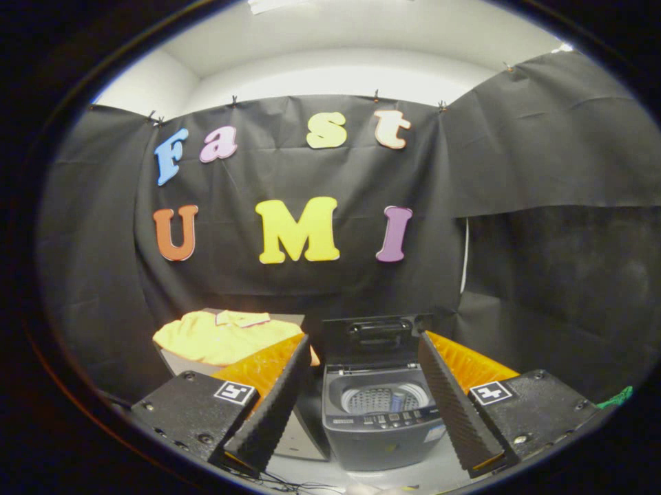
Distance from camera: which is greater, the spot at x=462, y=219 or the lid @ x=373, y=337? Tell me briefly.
The spot at x=462, y=219 sits farther back.

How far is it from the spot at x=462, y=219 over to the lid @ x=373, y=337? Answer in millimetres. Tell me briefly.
They're about 730 millimeters apart.

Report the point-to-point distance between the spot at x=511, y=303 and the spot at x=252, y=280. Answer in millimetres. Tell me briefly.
Around 1128 millimeters, point to point.

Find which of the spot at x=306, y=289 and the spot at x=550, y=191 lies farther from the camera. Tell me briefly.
the spot at x=306, y=289

